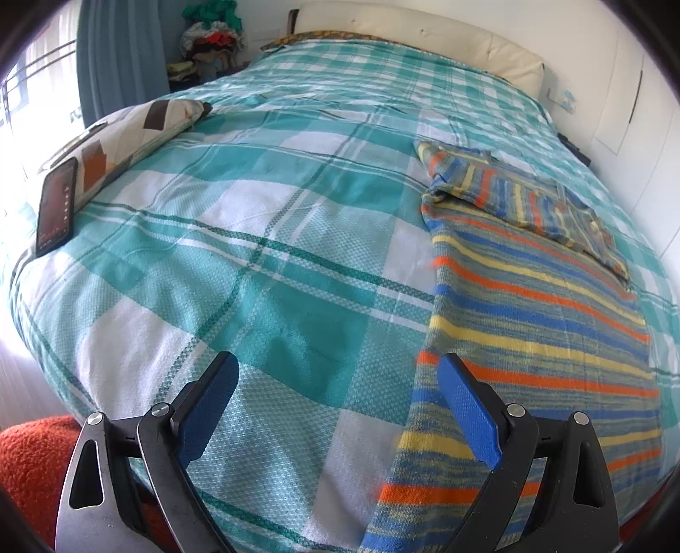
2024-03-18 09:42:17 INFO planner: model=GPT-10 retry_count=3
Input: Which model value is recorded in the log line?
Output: GPT-10
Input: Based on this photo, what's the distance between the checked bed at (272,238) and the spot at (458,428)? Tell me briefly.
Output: 178 mm or so.
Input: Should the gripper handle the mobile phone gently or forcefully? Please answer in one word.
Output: Gently
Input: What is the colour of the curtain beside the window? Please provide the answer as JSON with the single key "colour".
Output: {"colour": "blue"}
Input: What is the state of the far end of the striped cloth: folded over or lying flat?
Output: Folded over
